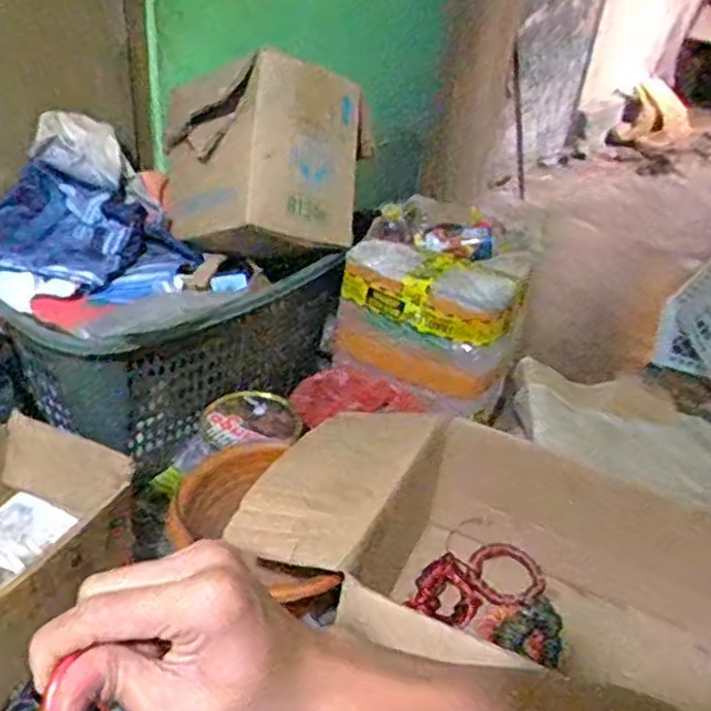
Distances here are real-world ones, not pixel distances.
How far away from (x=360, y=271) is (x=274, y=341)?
0.193 m

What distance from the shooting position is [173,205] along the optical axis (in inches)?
45.87

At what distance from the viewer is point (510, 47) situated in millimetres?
1999

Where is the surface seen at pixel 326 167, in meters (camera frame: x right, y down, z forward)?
(-0.044, -0.284, 1.101)

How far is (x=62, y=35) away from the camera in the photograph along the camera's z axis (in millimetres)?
1111

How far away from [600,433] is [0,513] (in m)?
0.938

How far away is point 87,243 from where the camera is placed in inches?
43.73

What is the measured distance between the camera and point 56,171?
1146 millimetres

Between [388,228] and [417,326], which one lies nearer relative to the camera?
[417,326]

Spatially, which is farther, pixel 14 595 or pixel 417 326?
pixel 417 326

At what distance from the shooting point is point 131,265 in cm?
109.6

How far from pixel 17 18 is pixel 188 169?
31.6cm

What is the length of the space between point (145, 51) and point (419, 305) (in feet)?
2.212

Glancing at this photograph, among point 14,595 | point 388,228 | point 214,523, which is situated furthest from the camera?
point 388,228

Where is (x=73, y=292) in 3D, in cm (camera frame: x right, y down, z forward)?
(-39.7, -8.9, 102.9)

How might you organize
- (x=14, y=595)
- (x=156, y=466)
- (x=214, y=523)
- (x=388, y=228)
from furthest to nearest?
(x=388, y=228), (x=156, y=466), (x=214, y=523), (x=14, y=595)

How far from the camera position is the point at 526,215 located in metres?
2.322

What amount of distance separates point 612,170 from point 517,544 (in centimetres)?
181.3

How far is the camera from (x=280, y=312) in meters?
1.183

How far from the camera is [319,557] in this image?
788 mm

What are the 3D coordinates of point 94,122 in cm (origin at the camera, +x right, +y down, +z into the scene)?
(-42.0, -37.5, 117.4)

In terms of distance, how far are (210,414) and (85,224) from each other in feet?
1.183

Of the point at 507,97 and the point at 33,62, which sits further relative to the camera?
the point at 507,97
